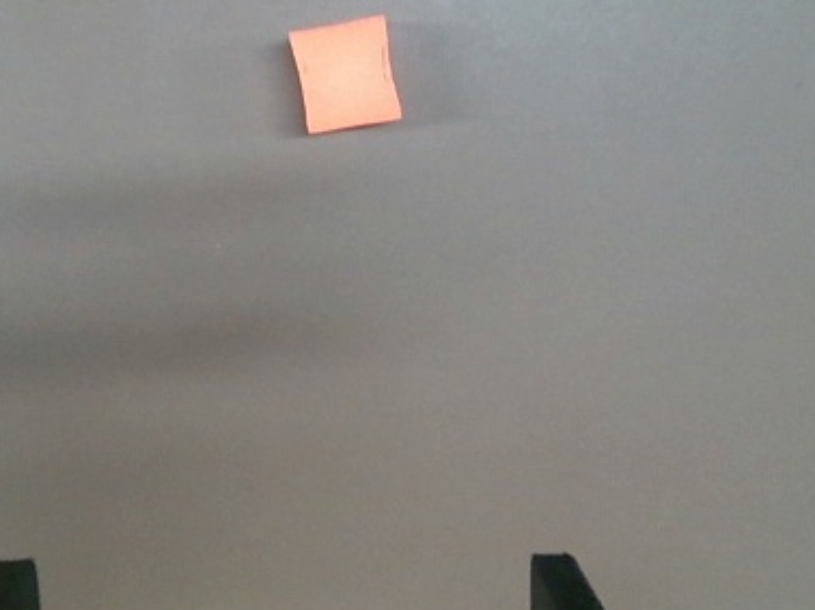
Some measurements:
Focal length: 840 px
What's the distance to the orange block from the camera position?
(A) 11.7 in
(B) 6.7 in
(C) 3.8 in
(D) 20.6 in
D
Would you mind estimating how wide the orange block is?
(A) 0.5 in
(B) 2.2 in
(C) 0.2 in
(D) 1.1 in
B
